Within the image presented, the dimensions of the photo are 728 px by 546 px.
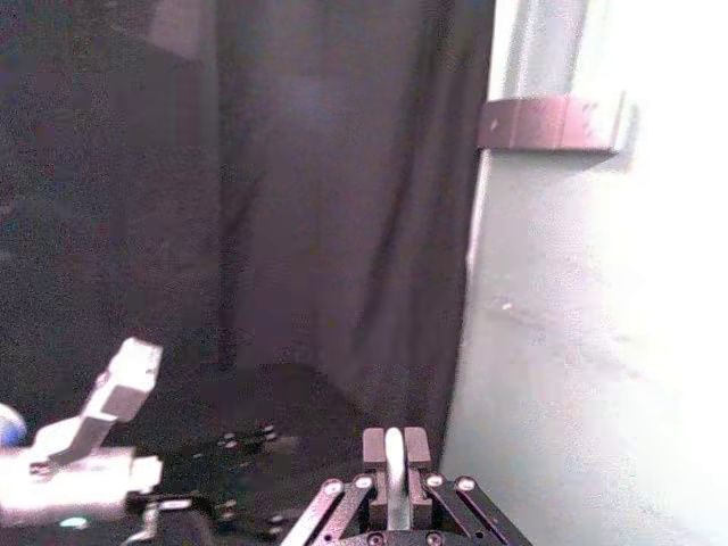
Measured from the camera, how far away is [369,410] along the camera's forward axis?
99.0 cm

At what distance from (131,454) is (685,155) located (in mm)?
765

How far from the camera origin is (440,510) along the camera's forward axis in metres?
0.123

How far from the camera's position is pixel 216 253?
80.0 cm

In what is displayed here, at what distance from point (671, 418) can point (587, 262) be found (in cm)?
26.1

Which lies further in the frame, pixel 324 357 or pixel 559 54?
pixel 324 357

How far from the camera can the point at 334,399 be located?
80.6 centimetres

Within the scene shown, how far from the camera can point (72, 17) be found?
24.45 inches

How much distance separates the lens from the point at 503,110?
2.685 feet

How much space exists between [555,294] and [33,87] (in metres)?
0.872

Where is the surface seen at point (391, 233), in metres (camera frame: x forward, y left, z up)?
(0.902, -0.057, 0.080)

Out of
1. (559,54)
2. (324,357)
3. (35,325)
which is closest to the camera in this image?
(35,325)

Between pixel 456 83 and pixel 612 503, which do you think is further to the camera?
pixel 456 83

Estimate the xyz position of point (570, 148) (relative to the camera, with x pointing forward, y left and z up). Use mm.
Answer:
(721, -335, 203)

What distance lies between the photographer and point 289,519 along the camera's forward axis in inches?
15.50

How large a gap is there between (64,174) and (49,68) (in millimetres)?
146

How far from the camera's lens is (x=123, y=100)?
0.670m
